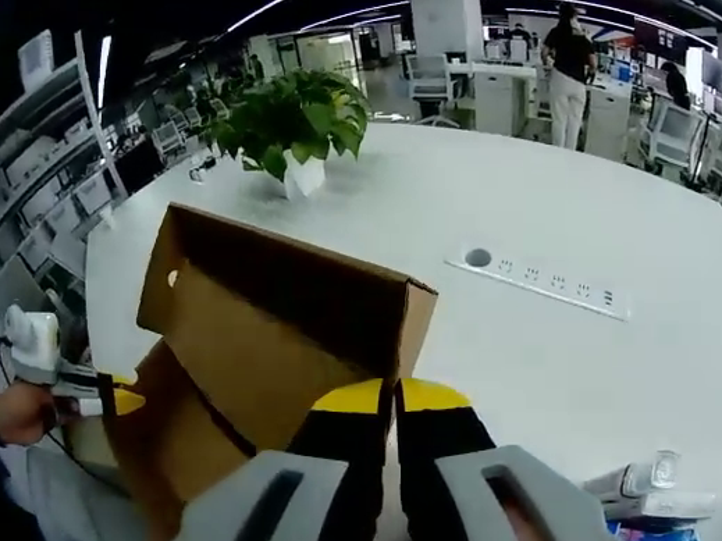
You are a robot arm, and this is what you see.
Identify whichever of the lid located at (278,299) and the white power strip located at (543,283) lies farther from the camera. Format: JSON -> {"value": "white power strip"}
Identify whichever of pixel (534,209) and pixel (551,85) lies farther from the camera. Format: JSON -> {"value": "pixel (551,85)"}
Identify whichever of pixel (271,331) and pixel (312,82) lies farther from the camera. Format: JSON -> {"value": "pixel (312,82)"}
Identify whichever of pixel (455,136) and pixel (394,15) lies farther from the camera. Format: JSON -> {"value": "pixel (394,15)"}
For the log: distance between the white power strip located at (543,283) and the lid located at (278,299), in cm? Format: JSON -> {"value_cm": 34.6}
